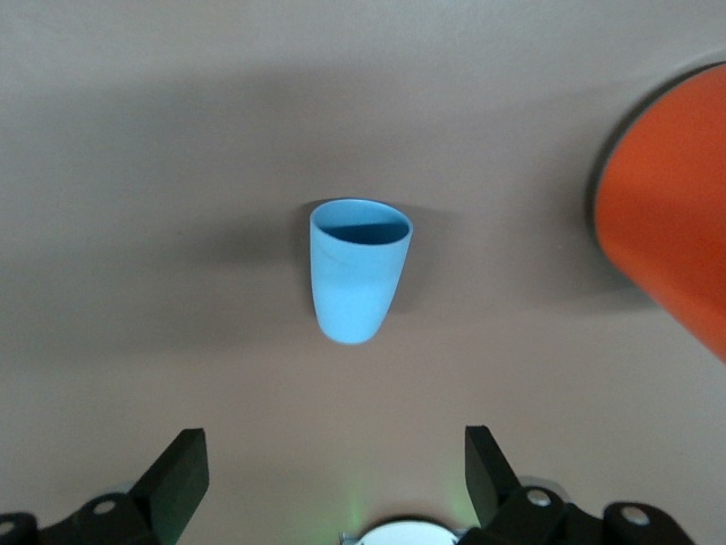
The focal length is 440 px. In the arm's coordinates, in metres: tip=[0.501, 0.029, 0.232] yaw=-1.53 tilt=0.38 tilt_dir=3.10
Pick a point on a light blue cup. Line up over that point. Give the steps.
Light blue cup: at (348, 256)
Spot straight below the gripper: (355, 247)
Offset right in the image ~ -0.004 m
Offset up in the image ~ -0.008 m
Image right, in the arm's axes = (cos(yaw), sin(yaw)) = (cos(-1.53), sin(-1.53)) = (0.041, -0.999)
Image up, in the arm's axes = (-sin(yaw), cos(yaw)) = (0.999, 0.041)
Move = offset right * image right + offset up * image up = -0.004 * (0.041, -0.999) + (-0.008) * (0.999, 0.041) = (-0.008, 0.004) m
New position = tip + move = (0.501, 0.029) + (-0.008, 0.004) = (0.493, 0.033) m
Length of the move = sqrt((-0.008)**2 + 0.004**2) = 0.009 m
Lined up before the move (within 0.02 m)? 0.009 < 0.02, so yes
